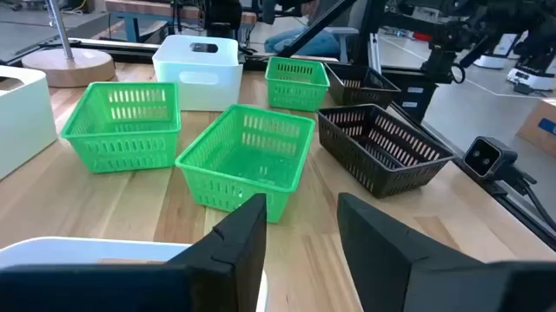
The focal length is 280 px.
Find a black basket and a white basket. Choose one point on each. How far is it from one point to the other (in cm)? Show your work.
Black basket: at (394, 159), depth ~ 41.1 cm
White basket: at (205, 72), depth ~ 43.6 cm
Gap in the image plane ~ 31.5 cm
Depth gap = 43.6 - 41.1 = 2.5 cm
Total distance = sqrt(gap in the image plane**2 + depth gap**2) = sqrt(31.5**2 + 2.5**2) = 31.6 cm
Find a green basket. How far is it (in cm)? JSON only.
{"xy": [113, 142], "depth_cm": 29.1}
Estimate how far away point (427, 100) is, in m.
0.811
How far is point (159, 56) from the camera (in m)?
0.463
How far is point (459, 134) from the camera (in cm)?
201.1
